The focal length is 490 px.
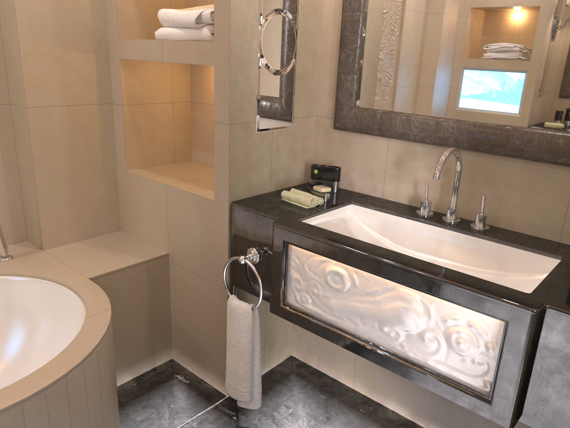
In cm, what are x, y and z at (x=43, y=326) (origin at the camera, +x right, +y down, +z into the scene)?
(-92, 43, 187)

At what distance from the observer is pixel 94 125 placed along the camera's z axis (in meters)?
2.15

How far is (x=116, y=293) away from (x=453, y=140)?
1.41 m

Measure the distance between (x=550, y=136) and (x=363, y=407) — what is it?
49.9 inches

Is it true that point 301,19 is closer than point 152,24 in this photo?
Yes

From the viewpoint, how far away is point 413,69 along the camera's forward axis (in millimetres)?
1740

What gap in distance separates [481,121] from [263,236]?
2.71ft

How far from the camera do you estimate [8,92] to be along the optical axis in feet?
6.57

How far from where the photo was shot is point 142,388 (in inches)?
82.7

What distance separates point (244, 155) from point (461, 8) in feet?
2.88

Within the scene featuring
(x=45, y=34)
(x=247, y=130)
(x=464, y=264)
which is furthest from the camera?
(x=45, y=34)

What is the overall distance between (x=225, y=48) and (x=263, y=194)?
0.56m

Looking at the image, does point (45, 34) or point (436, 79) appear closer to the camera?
point (436, 79)

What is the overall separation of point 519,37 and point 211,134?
1.38m

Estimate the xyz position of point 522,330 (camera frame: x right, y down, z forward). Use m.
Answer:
(0.55, 0.27, 1.15)

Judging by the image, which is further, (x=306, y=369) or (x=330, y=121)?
(x=306, y=369)

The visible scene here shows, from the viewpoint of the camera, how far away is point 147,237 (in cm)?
223

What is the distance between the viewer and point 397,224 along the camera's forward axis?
5.84 ft

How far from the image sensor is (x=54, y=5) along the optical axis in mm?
1918

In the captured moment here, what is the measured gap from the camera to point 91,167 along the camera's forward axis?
219cm

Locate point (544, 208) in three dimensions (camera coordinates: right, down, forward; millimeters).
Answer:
(824, -19, 1567)

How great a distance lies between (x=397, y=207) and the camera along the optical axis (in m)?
1.85

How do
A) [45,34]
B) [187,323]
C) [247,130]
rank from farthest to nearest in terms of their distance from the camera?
[187,323] > [45,34] > [247,130]
